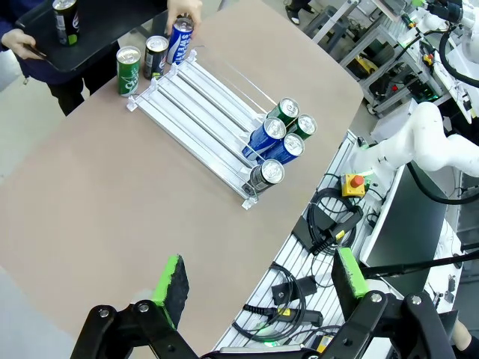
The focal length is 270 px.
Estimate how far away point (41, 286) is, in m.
0.424
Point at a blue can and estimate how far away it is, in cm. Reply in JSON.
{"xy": [180, 39], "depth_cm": 58.5}
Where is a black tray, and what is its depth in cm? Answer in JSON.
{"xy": [105, 20], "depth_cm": 51.9}
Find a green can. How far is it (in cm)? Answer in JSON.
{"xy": [129, 55], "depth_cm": 48.8}
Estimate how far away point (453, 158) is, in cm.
64.9
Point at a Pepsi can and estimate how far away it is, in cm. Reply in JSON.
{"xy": [288, 149], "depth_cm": 55.0}
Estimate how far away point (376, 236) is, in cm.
89.0
